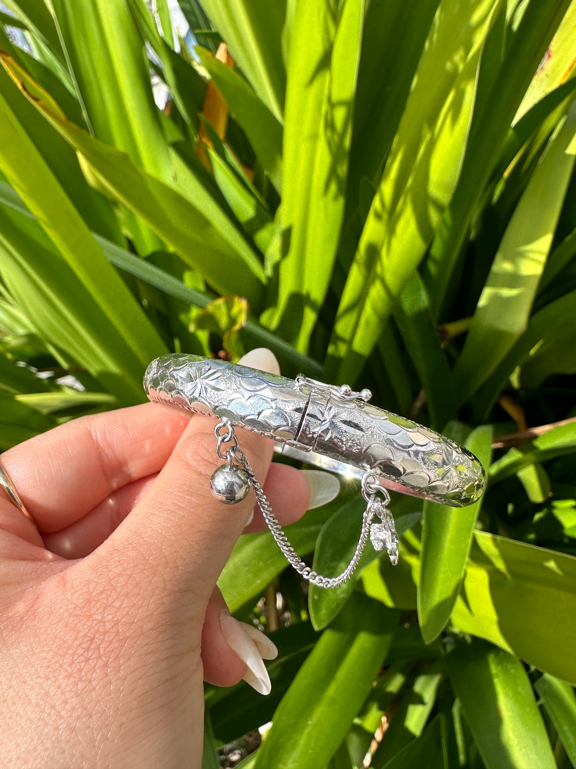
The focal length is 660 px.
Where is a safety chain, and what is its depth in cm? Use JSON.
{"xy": [282, 537], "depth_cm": 12.6}
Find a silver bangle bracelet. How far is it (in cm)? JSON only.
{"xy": [316, 441], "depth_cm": 11.3}
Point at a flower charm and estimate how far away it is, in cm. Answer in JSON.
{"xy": [385, 533], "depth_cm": 11.6}
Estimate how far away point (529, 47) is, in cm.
14.8
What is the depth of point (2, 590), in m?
0.100
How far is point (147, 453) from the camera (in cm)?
15.0
